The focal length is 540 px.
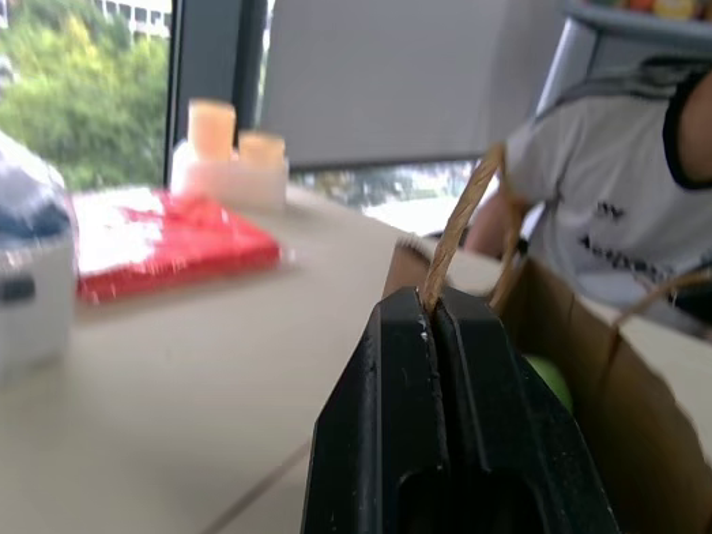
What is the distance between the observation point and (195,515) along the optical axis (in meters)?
0.27

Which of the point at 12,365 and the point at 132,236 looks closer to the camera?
the point at 12,365

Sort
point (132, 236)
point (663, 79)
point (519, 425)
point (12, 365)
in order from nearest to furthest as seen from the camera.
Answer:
1. point (519, 425)
2. point (12, 365)
3. point (132, 236)
4. point (663, 79)

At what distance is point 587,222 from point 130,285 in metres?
0.66

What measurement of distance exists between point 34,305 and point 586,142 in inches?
29.27

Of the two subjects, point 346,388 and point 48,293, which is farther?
point 48,293

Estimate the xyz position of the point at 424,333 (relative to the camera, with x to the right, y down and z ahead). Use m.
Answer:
(0.009, 0.009, 0.073)

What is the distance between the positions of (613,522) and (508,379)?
0.061ft

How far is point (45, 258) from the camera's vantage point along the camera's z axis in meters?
0.33

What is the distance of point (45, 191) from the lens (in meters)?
0.35

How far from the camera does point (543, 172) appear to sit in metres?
0.85

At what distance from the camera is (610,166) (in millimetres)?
780

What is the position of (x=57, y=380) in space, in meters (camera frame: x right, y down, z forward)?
(-0.193, 0.074, 0.349)

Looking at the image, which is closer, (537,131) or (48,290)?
(48,290)

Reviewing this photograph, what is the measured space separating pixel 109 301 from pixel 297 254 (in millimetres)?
231

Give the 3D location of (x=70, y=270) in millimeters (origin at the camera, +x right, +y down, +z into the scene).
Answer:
(-181, 2, 341)

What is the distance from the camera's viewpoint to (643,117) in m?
0.76

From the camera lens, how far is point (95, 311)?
423 millimetres

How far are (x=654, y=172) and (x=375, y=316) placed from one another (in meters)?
0.81

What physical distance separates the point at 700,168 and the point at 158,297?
72.7cm

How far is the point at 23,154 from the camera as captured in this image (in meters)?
0.38

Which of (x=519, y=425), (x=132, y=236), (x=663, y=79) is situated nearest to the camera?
(x=519, y=425)

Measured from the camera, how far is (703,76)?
29.77 inches
